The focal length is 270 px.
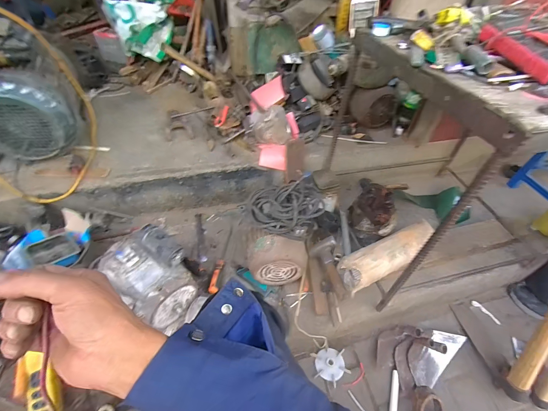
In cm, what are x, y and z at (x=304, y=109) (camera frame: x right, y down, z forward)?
(12.5, -38.9, 108.8)

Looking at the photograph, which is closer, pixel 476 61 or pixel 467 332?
pixel 476 61

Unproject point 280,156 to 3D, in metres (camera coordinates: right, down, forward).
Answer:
(0.027, -0.189, 1.036)

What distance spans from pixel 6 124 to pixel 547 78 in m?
1.273

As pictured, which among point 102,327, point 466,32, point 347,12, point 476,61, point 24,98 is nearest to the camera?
point 102,327

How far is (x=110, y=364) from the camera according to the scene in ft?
0.756

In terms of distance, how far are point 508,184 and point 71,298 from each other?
1.705 metres

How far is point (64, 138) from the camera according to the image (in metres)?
0.891

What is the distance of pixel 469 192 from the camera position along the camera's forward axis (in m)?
0.446

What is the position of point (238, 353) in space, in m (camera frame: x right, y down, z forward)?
(-0.035, 0.148, 0.268)

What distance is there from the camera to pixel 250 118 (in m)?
1.074

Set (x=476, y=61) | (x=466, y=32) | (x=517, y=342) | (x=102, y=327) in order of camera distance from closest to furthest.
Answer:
(x=102, y=327) < (x=476, y=61) < (x=466, y=32) < (x=517, y=342)

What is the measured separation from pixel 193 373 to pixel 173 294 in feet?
1.511

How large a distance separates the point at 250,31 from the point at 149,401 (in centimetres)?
125.0

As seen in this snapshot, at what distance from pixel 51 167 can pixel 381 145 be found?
121.2 centimetres

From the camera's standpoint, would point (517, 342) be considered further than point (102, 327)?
Yes

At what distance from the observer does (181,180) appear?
956mm

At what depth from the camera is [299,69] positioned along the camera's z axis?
1.109 m

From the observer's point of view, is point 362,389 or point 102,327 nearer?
point 102,327

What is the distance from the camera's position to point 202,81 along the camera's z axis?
4.160ft

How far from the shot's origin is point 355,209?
3.029 feet

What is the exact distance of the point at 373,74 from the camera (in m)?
1.028

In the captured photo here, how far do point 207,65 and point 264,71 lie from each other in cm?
31.1
